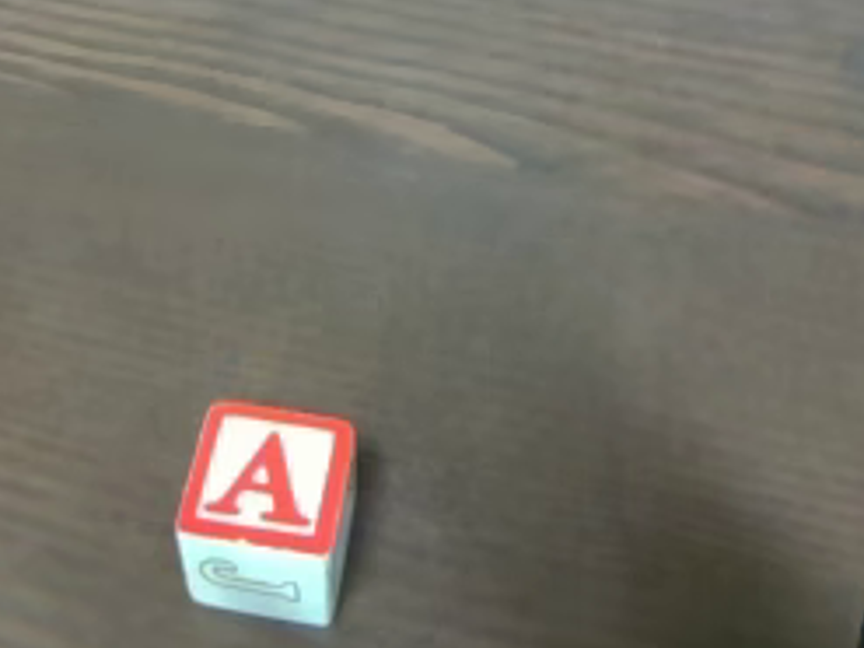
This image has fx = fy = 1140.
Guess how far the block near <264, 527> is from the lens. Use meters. 0.212 meters
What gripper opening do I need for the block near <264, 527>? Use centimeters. 3.2 centimeters
